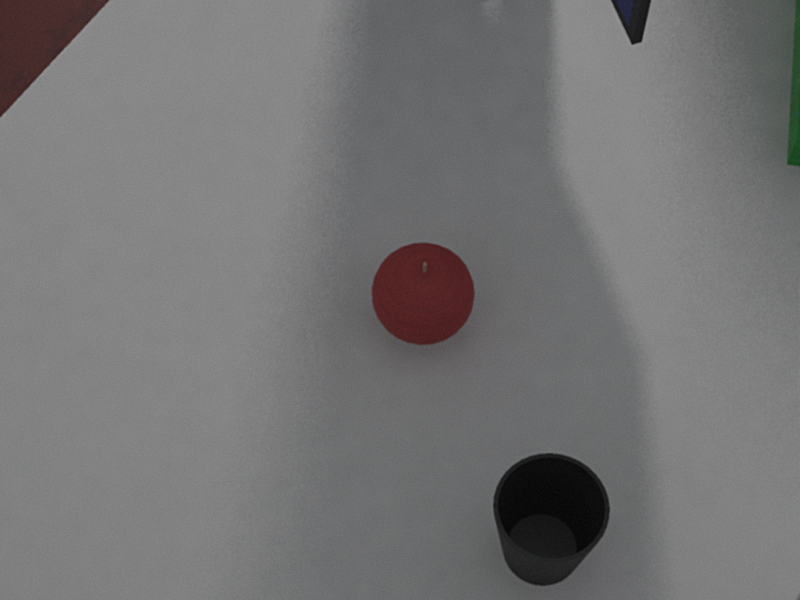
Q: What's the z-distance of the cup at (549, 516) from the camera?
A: 1.31 m
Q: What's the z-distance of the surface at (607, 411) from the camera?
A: 1.35 m
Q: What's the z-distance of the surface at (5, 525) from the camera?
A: 1.30 m
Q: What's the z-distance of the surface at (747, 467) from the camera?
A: 1.33 m
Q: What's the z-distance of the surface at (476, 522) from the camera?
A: 1.31 m
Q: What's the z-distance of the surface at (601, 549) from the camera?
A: 1.30 m
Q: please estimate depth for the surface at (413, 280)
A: 1.32 m
